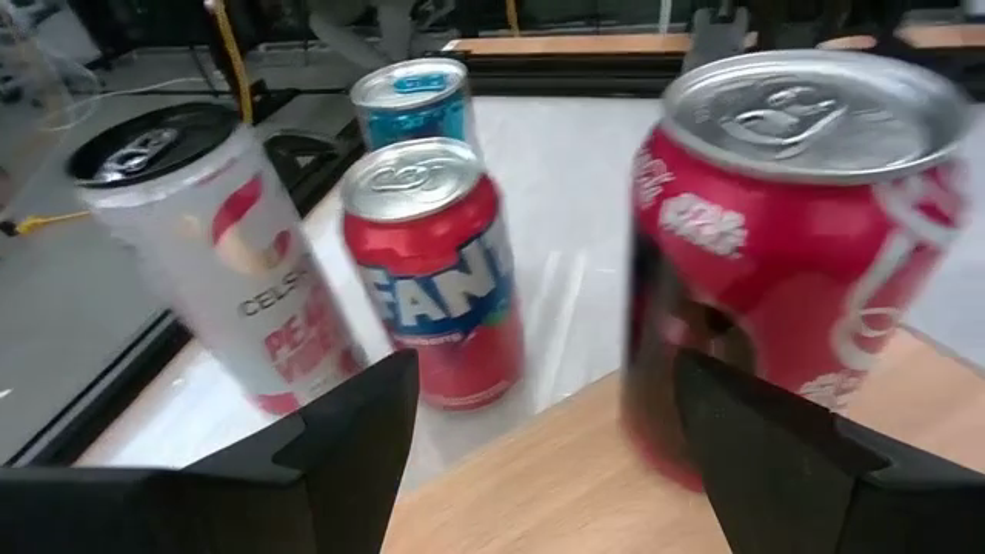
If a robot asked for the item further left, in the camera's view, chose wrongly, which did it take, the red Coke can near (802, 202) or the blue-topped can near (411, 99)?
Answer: The red Coke can.
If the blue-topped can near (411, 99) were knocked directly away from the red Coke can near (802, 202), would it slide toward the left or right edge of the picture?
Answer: Left.
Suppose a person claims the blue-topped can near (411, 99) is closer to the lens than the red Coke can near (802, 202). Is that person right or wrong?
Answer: Wrong.
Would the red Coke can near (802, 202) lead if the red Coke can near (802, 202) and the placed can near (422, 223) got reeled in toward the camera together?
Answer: Yes.
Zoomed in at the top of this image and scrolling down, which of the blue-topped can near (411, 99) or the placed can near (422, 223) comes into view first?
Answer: The blue-topped can.
